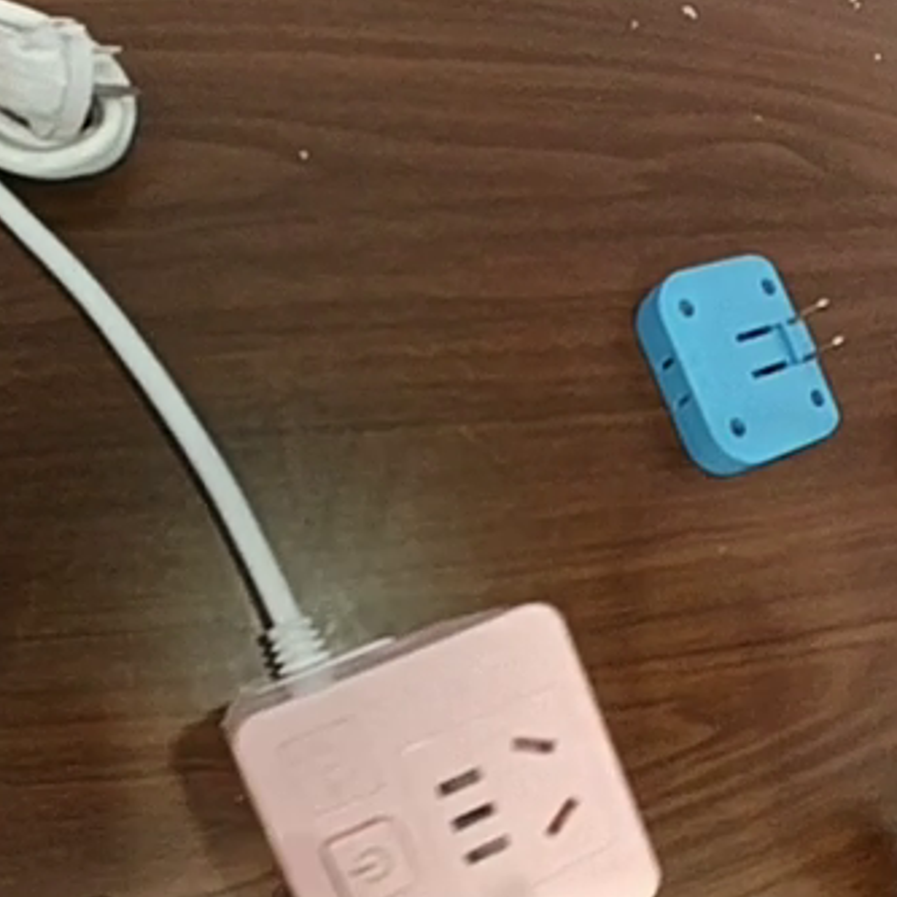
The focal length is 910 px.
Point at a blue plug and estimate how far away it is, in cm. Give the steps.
Pixel: (734, 359)
Endpoints: (698, 266), (775, 459)
Apparent size = √((775 - 698)² + (459 - 266)²) = 208 px
Physical size ≈ 6.5 cm
Distance = focal length × physical size / apparent size = 910 × 6.5 / 208 = 28.4 cm
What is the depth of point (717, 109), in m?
0.314
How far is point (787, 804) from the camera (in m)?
0.255
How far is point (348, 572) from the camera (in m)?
0.238
